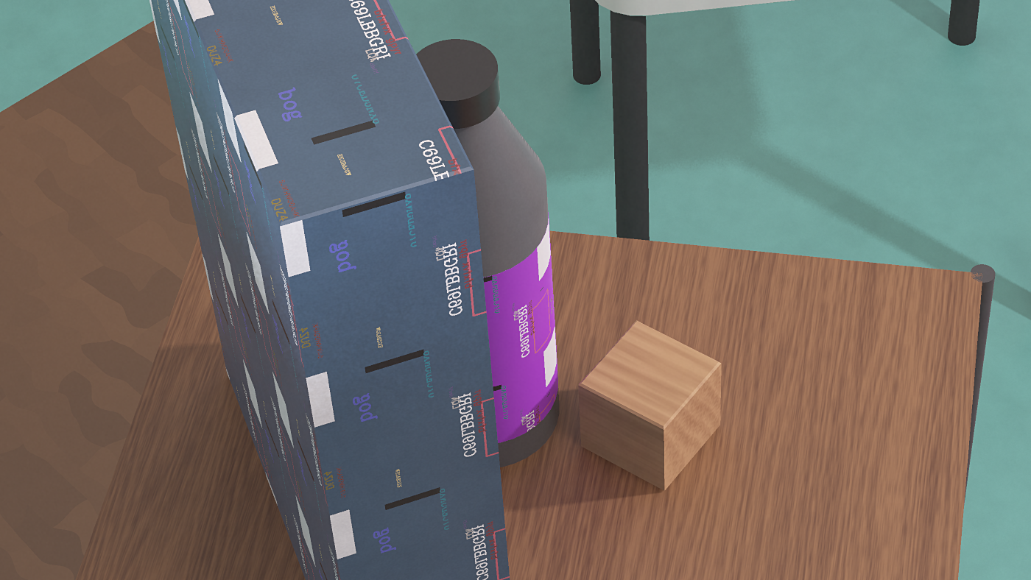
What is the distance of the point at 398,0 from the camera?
8.699ft

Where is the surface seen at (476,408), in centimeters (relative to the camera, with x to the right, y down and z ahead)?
(-1.2, 3.6, 77.2)

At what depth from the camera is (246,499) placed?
3.154ft

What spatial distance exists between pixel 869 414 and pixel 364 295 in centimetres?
31.4

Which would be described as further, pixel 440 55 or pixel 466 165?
pixel 440 55

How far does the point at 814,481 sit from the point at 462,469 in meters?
0.208

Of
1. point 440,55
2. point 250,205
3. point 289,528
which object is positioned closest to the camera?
point 250,205

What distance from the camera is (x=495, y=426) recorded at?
78.2 cm

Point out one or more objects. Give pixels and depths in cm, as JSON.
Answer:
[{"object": "cube", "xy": [650, 405], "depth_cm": 93.3}]

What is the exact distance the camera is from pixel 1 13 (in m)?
2.668

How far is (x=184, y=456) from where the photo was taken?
976 mm

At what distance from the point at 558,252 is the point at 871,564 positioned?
0.638 feet

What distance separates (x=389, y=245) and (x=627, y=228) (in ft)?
4.780

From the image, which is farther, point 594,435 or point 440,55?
point 594,435

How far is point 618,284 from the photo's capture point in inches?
40.33

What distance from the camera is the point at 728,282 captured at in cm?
102.2

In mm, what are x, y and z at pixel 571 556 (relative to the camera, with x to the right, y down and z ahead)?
(21, 98, 936)

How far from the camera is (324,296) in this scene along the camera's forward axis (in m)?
0.713
